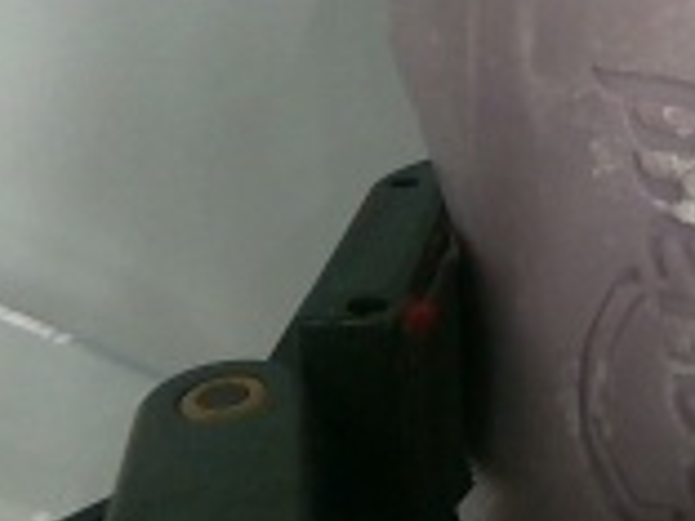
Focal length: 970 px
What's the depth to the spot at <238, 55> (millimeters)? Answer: Roughly 116mm.
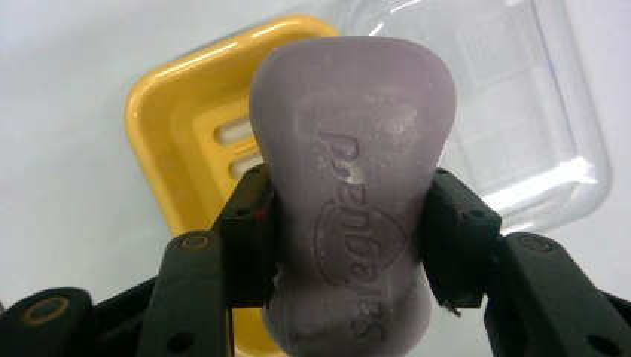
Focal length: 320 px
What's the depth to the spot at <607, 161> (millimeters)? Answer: Roughly 164mm.
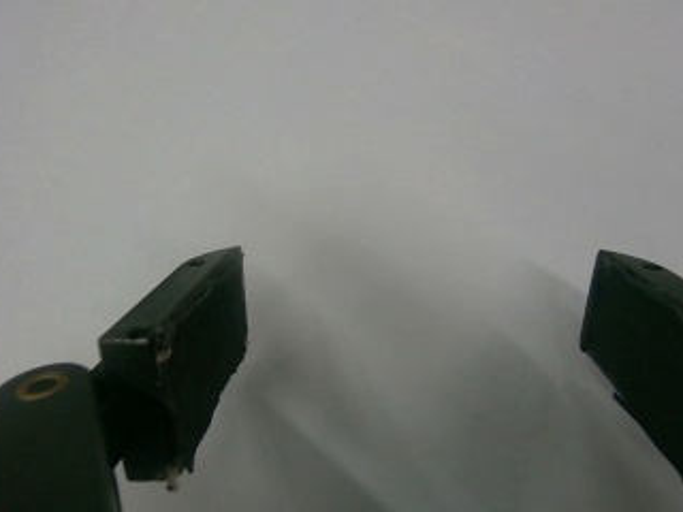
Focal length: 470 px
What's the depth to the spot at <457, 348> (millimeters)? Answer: Roughly 127mm.
